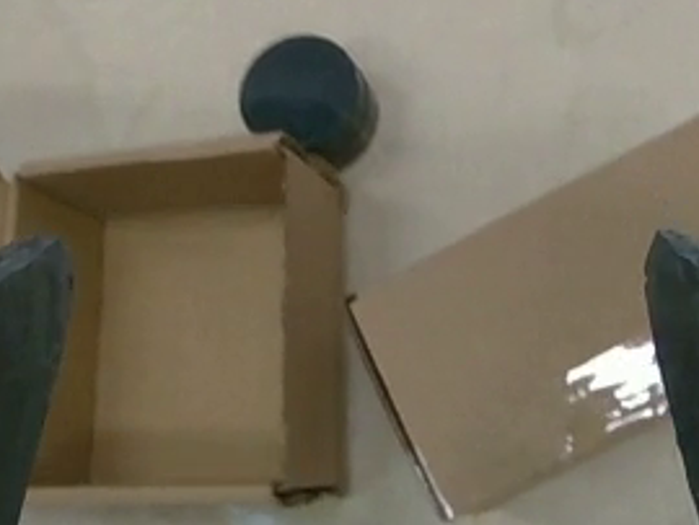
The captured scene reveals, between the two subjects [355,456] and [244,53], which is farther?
[244,53]

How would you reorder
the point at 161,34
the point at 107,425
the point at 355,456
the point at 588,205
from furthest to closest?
1. the point at 161,34
2. the point at 107,425
3. the point at 355,456
4. the point at 588,205

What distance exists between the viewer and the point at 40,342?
0.142 meters

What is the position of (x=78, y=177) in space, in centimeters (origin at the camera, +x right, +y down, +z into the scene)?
(-9.3, -3.0, 35.1)

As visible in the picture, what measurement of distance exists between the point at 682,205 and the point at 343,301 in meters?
0.150

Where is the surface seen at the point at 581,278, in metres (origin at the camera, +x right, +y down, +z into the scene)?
(0.057, 0.003, 0.252)

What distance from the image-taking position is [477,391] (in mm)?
254

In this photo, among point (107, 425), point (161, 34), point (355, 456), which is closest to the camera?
point (355, 456)

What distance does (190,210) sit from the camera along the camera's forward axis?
0.392 meters

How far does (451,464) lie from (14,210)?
18.5 centimetres

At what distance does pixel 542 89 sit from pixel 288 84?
9.3cm

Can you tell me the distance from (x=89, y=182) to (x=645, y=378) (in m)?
0.205

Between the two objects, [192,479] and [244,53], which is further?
[244,53]

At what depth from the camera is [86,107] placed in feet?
1.384

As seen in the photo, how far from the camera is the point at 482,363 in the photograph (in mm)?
255

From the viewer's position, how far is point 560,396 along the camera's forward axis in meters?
0.248

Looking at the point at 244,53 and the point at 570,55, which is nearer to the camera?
the point at 570,55

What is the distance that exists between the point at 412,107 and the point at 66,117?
0.148 meters

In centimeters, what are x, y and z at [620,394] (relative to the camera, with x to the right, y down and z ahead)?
(6.4, 3.1, 24.5)

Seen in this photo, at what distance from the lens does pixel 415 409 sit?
0.257m

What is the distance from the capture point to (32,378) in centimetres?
14.0

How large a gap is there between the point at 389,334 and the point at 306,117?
0.121 meters

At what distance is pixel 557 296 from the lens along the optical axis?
253 millimetres
